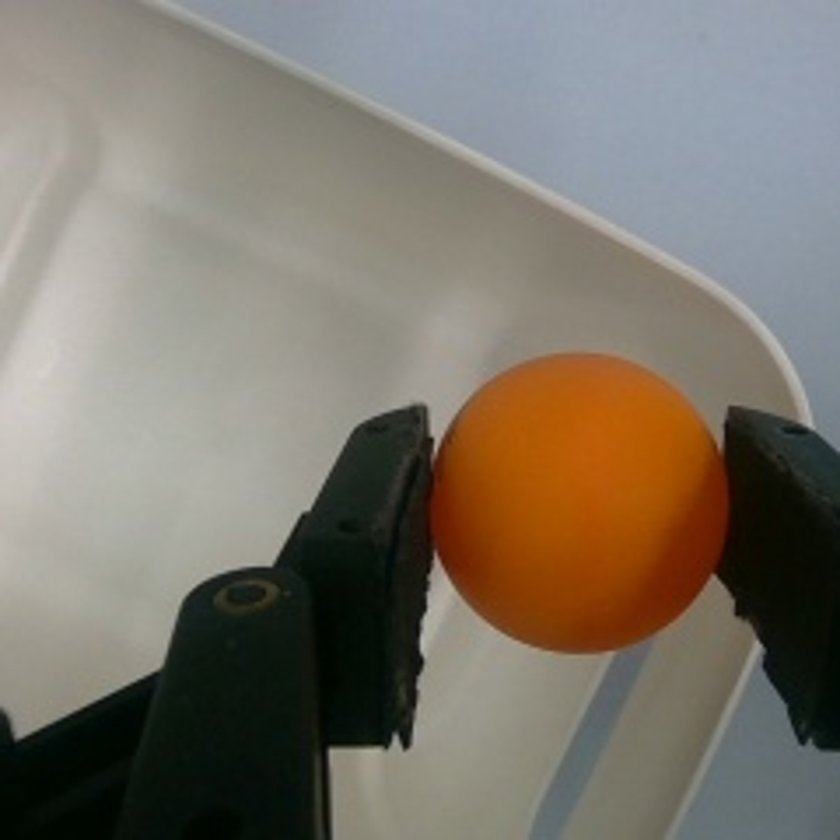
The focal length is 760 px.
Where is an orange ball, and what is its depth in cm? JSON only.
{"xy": [579, 481], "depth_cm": 8.0}
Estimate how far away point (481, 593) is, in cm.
8.5
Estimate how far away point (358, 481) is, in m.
0.082
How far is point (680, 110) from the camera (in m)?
0.268
